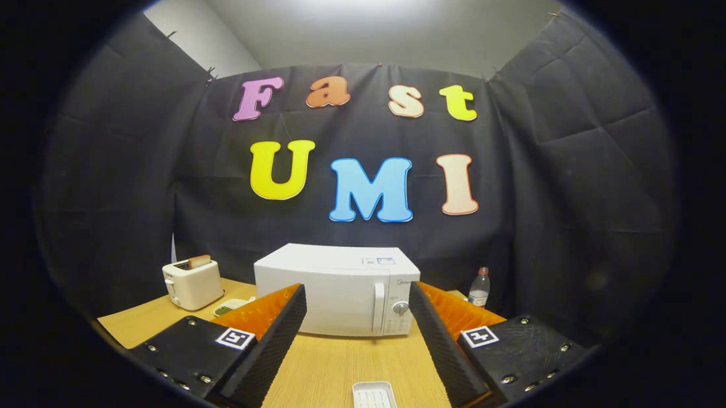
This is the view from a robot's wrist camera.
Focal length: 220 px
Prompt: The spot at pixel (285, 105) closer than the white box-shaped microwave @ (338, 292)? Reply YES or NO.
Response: NO

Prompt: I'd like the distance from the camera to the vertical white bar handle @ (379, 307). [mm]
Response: Somewhere near 451 mm.

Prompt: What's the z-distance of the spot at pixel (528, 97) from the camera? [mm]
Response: 606 mm or so.

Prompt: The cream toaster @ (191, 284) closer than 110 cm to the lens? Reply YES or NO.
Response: YES

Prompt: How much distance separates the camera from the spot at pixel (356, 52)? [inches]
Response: 69.1 in from the camera.

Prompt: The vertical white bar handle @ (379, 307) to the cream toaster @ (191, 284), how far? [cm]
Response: Close to 56.0 cm.

